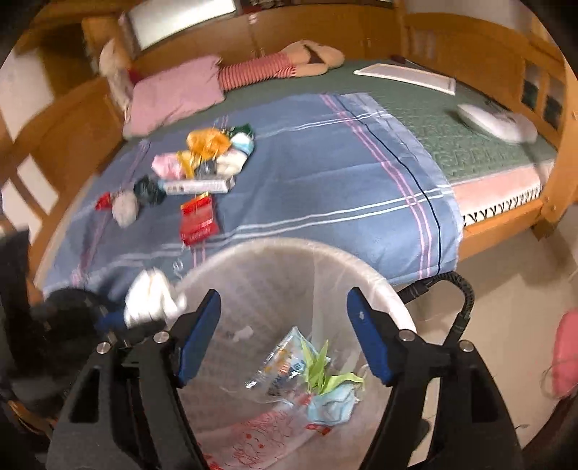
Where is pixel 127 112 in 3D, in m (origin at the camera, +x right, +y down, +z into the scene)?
(-0.933, -0.720, 0.909)

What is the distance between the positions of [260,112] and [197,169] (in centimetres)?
35.2

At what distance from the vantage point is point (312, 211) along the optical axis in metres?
0.320

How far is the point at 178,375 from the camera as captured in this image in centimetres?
6.1

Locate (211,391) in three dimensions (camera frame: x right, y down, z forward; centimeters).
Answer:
(-10.5, 21.9, 24.4)

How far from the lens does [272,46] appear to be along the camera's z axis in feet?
3.472

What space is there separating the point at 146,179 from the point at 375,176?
17.67 inches

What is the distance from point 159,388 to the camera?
0.049 m

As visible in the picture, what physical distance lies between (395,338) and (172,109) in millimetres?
1112

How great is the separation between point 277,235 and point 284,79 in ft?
3.310

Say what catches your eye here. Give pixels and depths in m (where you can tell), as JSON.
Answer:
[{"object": "pink pillow", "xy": [177, 94], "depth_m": 0.810}, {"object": "black cable", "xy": [467, 294]}, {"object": "red packet", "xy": [198, 220], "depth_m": 0.313}, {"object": "green paper crane", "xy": [321, 372], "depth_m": 0.280}]

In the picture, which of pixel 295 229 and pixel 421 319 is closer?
pixel 295 229

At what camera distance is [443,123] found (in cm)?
44.1

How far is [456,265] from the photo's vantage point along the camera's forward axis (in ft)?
0.949

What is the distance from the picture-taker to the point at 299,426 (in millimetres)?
231

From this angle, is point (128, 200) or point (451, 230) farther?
point (128, 200)

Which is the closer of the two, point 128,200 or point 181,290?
point 181,290

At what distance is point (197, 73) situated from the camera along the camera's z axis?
841 mm
